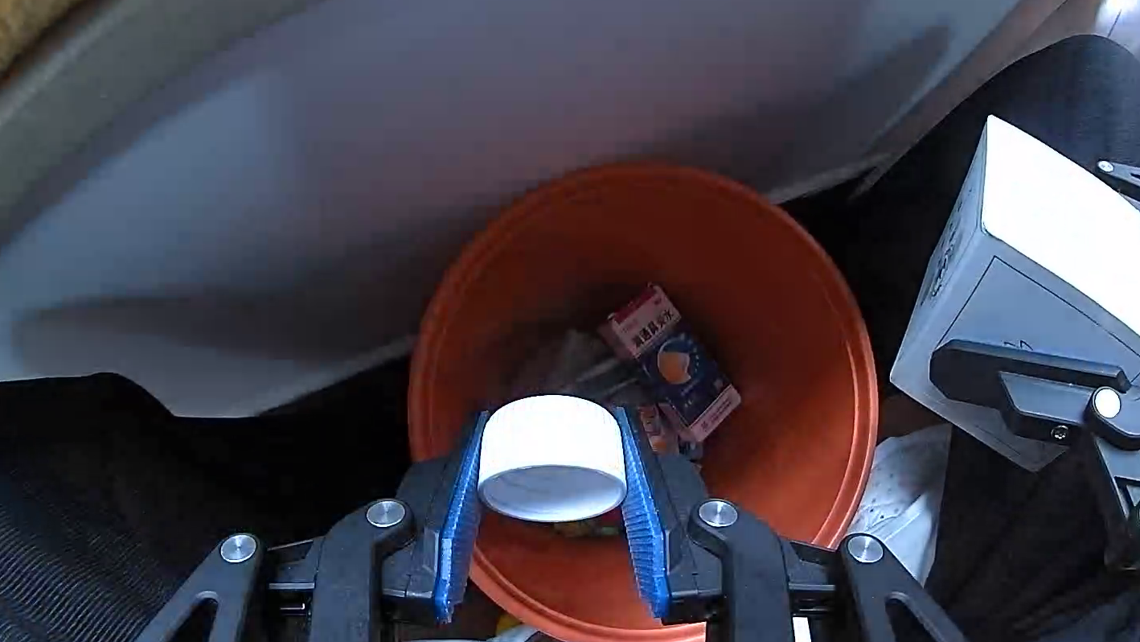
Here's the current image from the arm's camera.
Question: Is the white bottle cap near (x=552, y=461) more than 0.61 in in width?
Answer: yes

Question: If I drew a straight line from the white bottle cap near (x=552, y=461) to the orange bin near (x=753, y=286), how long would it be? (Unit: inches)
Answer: 9.4 in

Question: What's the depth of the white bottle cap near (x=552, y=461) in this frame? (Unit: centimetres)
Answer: 9.4 cm

